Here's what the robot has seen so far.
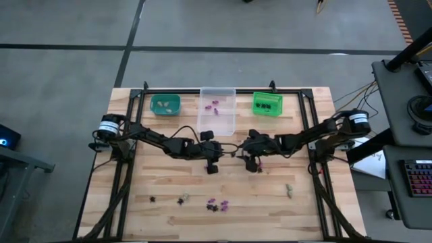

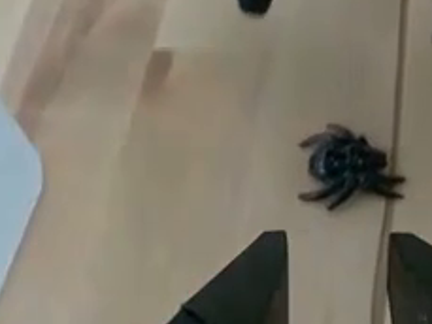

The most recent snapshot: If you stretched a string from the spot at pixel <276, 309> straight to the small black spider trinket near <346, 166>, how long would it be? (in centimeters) 10.3cm
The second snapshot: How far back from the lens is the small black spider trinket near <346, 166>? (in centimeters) Depth: 17.5cm.
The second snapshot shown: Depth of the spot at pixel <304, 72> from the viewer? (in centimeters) Depth: 19.7cm.
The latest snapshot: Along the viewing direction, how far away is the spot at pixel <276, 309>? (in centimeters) Estimated at 7.9cm.
